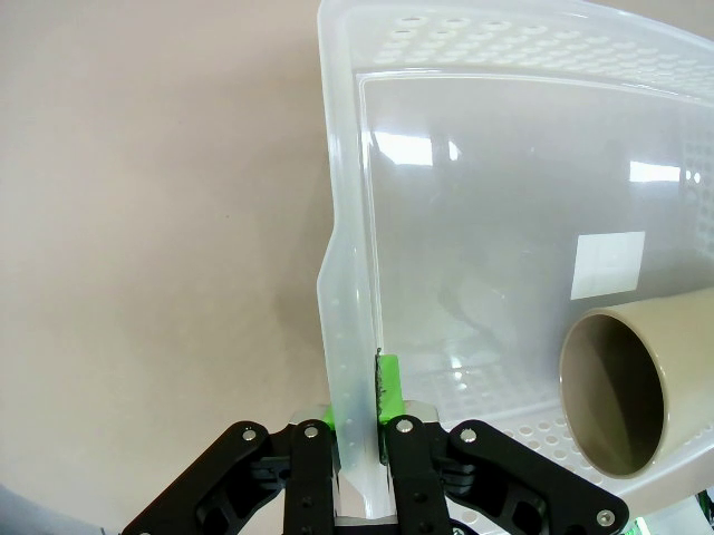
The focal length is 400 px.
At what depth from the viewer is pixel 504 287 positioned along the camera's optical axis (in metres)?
0.20

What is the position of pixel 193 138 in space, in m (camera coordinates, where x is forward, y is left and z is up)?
(0.175, 0.077, 0.064)

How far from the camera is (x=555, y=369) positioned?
0.21 metres

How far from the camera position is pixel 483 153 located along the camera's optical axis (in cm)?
17.3

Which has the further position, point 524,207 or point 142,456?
point 142,456

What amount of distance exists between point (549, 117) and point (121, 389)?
0.29 meters

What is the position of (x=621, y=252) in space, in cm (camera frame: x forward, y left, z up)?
(19.1, -14.7, 1.2)

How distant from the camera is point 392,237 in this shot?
0.622 ft

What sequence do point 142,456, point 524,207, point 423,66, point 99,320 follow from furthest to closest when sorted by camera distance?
point 142,456 → point 99,320 → point 524,207 → point 423,66

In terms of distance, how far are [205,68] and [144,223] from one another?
0.275 ft

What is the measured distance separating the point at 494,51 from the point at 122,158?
0.595 ft

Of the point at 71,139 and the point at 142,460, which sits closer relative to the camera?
the point at 71,139

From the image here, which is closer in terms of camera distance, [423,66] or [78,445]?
[423,66]

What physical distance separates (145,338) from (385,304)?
0.14 m

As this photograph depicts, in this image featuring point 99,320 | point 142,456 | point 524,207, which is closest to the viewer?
point 524,207

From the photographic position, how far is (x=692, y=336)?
0.454 ft

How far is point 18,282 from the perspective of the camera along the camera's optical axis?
19.8 centimetres

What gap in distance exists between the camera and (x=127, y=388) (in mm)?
224

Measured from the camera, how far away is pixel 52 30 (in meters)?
0.15

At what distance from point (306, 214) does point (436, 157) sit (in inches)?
2.59

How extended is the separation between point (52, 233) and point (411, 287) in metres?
0.21

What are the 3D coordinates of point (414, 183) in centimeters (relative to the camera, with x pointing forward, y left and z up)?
(17.8, -2.6, 4.0)

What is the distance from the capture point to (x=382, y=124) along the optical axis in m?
0.17
